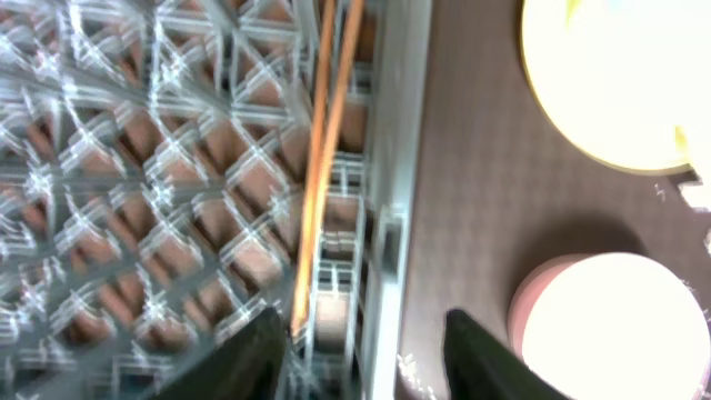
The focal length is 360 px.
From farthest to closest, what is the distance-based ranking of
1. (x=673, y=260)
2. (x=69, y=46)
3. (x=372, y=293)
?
(x=673, y=260), (x=69, y=46), (x=372, y=293)

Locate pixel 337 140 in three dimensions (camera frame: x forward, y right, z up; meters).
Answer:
(0.252, -0.015, 0.042)

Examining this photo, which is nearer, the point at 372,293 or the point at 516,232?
the point at 372,293

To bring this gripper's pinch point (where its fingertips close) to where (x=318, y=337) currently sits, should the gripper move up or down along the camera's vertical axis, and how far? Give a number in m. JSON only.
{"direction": "down", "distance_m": 0.064}

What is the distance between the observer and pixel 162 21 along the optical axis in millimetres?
231

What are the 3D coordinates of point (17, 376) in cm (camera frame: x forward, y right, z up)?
(23.9, -22.7, -11.7)

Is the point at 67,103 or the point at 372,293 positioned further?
the point at 67,103

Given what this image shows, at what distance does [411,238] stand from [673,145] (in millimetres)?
197

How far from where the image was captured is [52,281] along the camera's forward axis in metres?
0.24

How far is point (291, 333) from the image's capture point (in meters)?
0.25

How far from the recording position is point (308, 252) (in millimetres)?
248

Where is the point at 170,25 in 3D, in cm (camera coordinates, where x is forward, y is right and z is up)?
(23.3, -12.3, 11.5)

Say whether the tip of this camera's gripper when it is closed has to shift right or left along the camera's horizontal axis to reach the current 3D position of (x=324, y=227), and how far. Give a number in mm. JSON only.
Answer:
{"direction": "left", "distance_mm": 23}

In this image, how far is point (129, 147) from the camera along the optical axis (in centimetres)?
24.4

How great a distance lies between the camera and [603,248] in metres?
0.27

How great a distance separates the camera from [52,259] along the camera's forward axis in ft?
0.77

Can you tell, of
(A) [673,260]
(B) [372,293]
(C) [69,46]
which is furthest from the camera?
(A) [673,260]

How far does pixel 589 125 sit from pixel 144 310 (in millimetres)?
341

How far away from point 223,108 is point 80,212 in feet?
0.38

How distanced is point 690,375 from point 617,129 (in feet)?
0.55

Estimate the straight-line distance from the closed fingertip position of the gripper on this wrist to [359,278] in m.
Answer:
0.16

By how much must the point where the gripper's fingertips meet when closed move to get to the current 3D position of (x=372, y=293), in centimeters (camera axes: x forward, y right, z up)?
(8.1, 0.8, -1.2)

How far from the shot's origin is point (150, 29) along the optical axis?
231mm

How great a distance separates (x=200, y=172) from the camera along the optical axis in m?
0.25

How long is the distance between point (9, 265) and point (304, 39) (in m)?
0.24

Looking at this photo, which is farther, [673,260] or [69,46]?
[673,260]

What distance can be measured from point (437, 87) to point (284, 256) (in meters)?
0.16
